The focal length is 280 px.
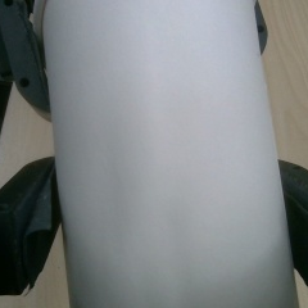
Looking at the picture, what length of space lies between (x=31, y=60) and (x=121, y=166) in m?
0.055

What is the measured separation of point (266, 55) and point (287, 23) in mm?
60

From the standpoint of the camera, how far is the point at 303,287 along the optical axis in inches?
7.98

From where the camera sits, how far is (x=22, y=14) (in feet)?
0.307

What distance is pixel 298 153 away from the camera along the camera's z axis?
24.6 cm

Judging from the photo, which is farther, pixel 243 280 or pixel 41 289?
pixel 41 289

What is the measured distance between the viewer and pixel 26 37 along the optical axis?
0.288ft

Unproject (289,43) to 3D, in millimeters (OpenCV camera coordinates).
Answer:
(139, -115, 298)

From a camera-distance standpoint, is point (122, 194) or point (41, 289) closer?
point (122, 194)

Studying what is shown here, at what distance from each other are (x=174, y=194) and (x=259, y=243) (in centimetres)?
2.3

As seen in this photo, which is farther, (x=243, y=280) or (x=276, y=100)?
(x=276, y=100)

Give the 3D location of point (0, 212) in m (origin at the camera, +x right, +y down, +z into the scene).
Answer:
(-0.034, 0.013, 0.059)

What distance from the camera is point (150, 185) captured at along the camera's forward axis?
5.7 cm

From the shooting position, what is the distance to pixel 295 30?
30.7 cm

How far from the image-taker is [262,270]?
6.3 cm

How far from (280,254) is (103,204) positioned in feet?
0.140

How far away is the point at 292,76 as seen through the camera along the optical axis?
0.918 ft
